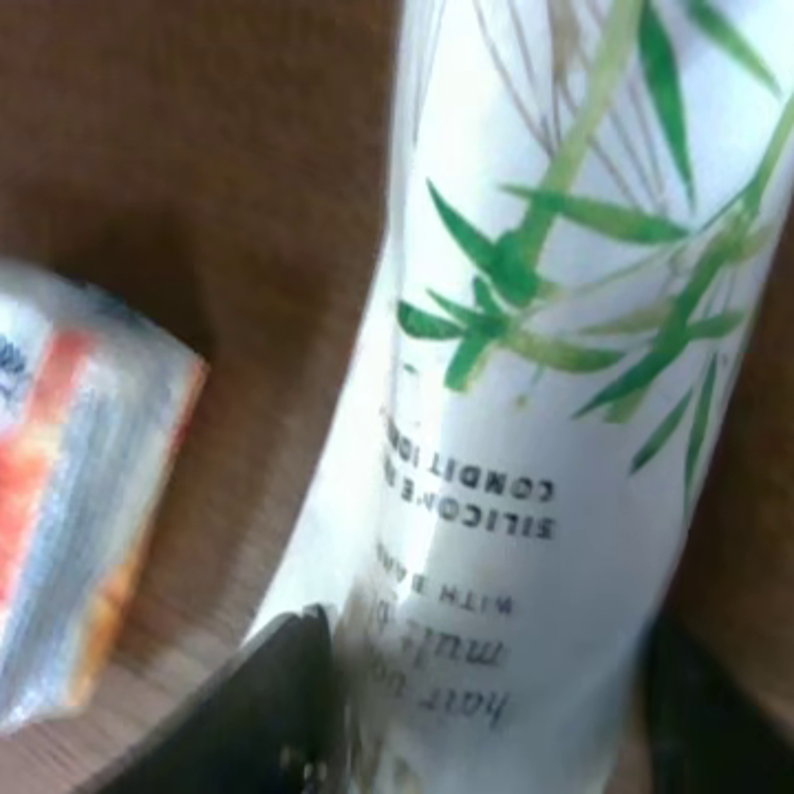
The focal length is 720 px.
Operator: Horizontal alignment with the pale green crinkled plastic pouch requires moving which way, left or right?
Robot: right
